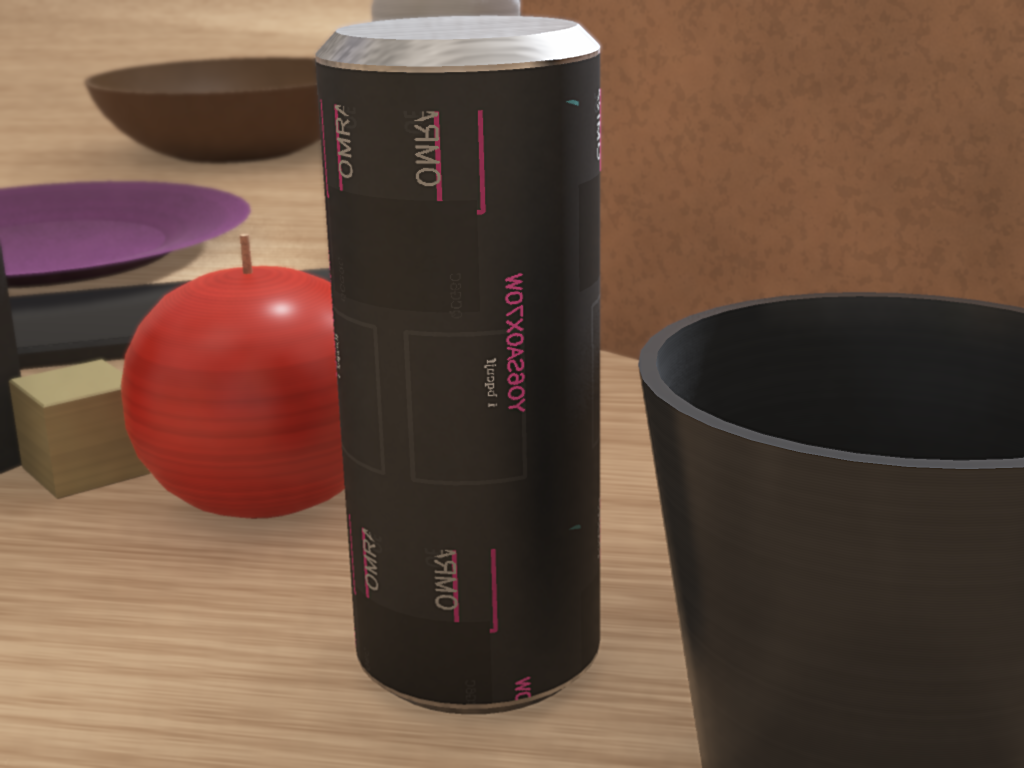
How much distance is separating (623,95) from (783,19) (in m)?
0.067

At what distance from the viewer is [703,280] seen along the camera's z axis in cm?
45.8

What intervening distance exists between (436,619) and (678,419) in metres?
0.081

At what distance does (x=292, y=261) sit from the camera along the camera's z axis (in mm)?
628

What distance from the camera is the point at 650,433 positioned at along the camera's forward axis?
23.1cm

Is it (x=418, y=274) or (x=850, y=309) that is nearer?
(x=418, y=274)

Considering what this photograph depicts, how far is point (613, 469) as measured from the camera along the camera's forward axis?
39.7 cm

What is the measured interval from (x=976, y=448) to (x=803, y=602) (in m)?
0.075

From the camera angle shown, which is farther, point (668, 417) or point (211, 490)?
point (211, 490)

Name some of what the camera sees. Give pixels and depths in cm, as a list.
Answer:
- can (467, 350): 25.0 cm
- bowl (214, 114): 80.3 cm

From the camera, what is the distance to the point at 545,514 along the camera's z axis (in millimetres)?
266

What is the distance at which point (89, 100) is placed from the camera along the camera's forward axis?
113.7 cm

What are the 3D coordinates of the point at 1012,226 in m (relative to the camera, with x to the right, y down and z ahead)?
(0.137, -0.043, 0.379)

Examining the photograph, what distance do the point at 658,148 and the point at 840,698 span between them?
27.5cm

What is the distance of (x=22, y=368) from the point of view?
49.1 centimetres

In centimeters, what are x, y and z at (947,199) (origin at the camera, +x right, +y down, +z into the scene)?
(12.3, -5.2, 39.0)

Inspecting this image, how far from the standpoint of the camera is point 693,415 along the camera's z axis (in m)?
0.209

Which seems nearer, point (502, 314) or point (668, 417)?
point (668, 417)
